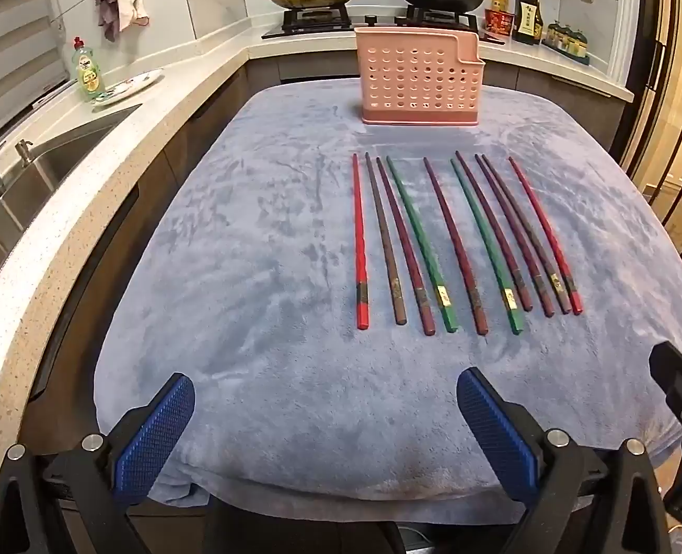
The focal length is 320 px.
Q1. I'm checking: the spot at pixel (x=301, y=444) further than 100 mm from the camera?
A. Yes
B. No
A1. A

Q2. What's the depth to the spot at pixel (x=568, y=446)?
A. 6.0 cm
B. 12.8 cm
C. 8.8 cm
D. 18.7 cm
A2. A

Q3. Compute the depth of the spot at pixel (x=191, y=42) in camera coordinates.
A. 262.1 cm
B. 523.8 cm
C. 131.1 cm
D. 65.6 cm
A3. D

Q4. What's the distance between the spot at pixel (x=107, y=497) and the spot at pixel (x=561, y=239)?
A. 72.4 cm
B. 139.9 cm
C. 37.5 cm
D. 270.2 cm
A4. C

